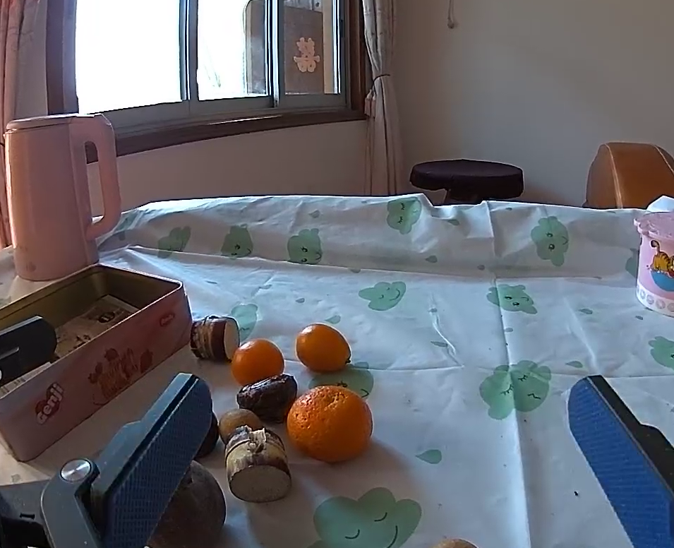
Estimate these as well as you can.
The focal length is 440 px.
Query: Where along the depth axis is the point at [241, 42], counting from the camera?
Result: It's about 170.9 cm away.
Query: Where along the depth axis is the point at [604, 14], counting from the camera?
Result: It's about 174.1 cm away.
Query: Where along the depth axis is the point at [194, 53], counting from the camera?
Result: It's about 146.8 cm away.
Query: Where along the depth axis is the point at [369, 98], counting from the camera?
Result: It's about 234.6 cm away.
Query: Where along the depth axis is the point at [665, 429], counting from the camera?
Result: It's about 20.1 cm away.
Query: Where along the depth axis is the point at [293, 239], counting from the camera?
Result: It's about 51.7 cm away.
